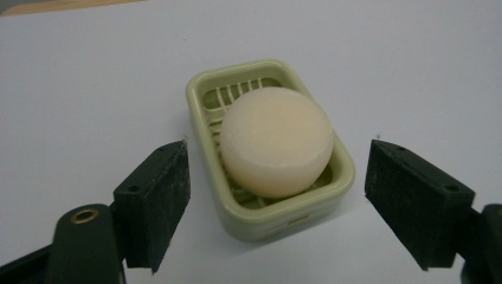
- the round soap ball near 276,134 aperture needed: 6.5 centimetres
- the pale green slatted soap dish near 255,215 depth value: 13.5 centimetres
